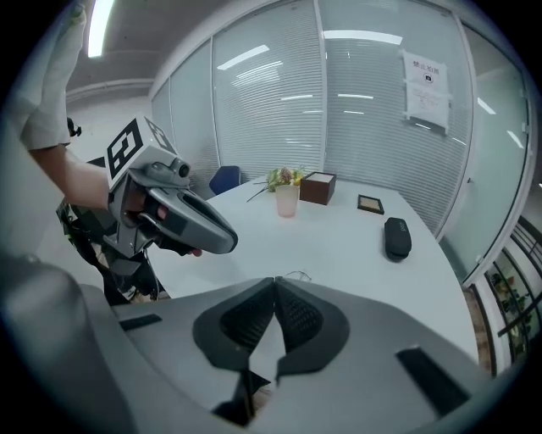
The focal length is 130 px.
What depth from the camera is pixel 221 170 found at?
1287 millimetres

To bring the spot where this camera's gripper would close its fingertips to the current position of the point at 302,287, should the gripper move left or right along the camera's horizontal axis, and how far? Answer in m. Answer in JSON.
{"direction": "right", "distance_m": 0.028}

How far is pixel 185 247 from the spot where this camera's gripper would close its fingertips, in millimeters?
132

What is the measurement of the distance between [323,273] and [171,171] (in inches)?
12.35

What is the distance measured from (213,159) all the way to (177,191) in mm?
1544

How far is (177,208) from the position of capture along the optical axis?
104 mm

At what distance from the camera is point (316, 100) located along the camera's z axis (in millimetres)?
680

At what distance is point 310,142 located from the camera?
84.5cm

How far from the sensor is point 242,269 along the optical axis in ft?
0.883

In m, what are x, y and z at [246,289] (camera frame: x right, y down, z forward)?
(-0.020, 0.054, 0.085)

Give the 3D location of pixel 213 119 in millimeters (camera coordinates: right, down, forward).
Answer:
(-640, -1022, 1106)

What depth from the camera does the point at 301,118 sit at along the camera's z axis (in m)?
0.789

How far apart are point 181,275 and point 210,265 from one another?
7.4 cm

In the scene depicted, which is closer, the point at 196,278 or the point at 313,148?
the point at 196,278

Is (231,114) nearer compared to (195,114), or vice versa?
(231,114)

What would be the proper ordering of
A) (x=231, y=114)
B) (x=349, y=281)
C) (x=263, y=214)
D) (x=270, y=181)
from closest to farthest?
(x=349, y=281) < (x=263, y=214) < (x=270, y=181) < (x=231, y=114)

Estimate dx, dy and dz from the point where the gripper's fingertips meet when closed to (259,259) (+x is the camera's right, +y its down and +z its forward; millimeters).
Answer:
(-27, 52, 185)

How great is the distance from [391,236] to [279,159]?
0.951 metres

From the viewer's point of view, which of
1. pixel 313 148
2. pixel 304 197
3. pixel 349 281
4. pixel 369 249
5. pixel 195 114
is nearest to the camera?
pixel 349 281

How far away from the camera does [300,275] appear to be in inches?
9.76

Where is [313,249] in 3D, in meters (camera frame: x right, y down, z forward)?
(0.100, 0.087, 0.311)

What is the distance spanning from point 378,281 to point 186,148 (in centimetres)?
235.3

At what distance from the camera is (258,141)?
1.030 metres

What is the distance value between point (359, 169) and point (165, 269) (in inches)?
43.64

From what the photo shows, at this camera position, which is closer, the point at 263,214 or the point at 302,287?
the point at 302,287

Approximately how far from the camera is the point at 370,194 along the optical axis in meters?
0.622

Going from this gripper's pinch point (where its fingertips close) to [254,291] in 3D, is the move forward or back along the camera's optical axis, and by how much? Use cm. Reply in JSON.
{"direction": "back", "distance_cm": 2.3}
